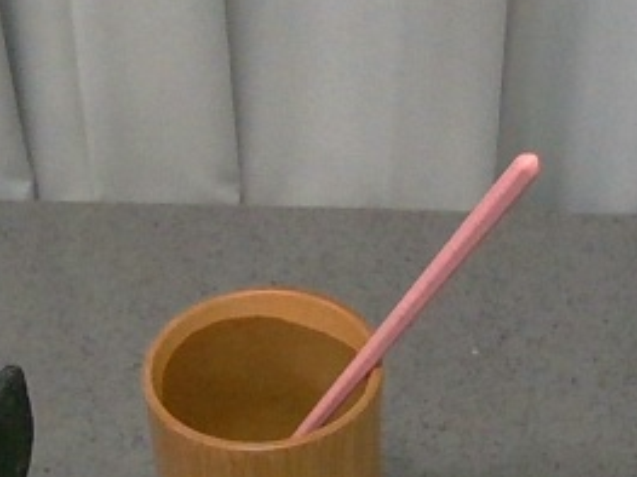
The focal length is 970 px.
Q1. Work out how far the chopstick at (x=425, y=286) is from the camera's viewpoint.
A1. 30.0 centimetres from the camera.

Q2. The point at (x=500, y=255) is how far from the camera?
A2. Somewhere near 58.9 centimetres.

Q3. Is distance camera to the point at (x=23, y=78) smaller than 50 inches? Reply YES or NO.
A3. YES

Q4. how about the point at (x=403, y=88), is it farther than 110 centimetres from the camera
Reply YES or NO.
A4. NO

